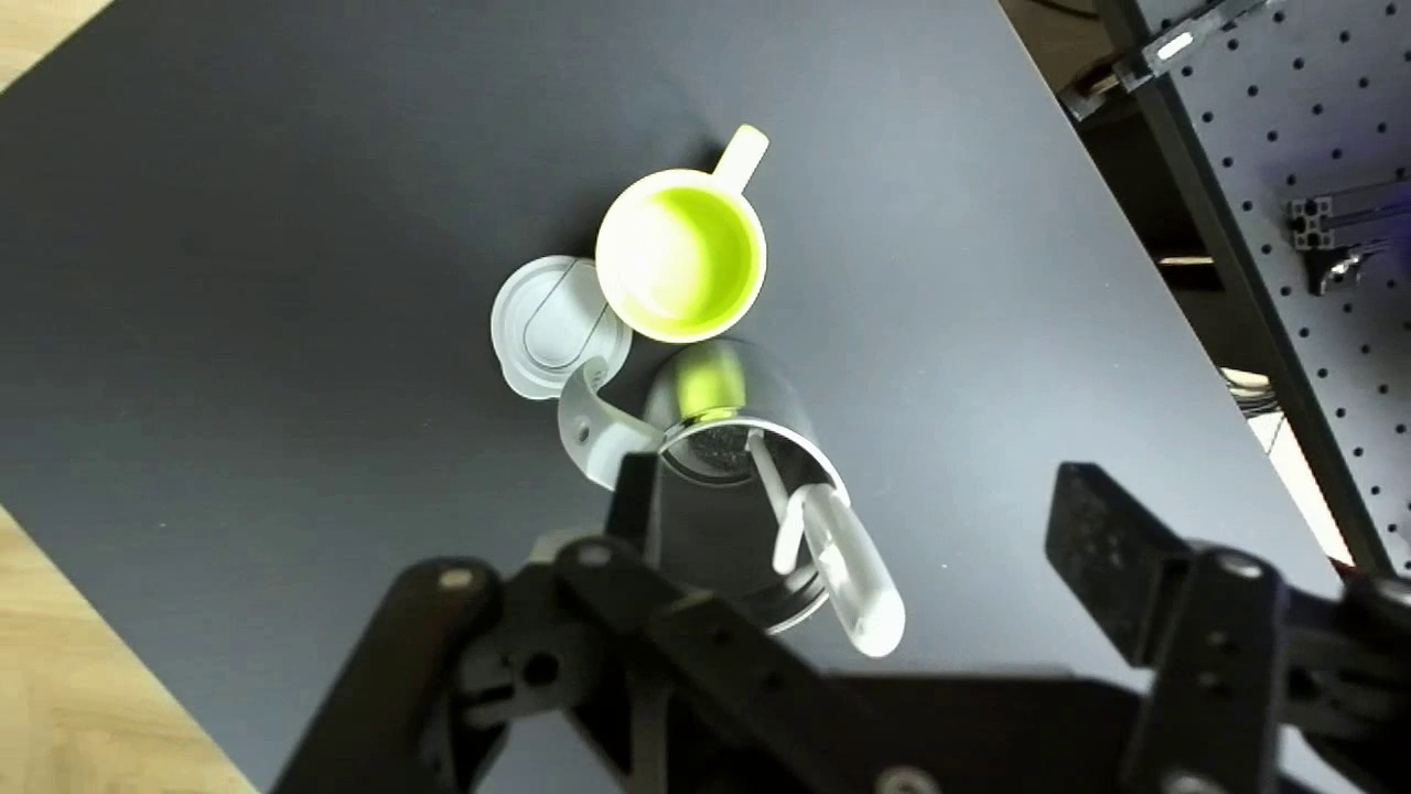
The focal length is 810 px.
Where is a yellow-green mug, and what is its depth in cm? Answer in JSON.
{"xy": [678, 255], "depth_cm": 48.6}
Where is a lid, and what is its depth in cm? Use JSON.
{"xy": [556, 326], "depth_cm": 49.5}
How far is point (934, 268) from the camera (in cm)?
50.0
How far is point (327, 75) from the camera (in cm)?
47.5
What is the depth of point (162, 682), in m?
0.549
